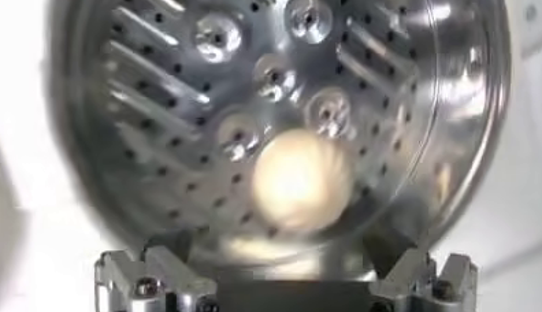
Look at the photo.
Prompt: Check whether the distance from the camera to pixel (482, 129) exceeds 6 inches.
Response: Yes

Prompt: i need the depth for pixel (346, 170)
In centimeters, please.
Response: 32.3 centimeters

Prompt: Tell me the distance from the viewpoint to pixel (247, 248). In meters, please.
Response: 0.362 meters

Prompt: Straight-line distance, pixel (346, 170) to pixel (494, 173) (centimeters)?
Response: 35.5 centimeters

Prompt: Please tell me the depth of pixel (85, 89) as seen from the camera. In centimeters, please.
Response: 29.0 centimeters

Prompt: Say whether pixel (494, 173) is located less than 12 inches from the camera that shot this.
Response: No

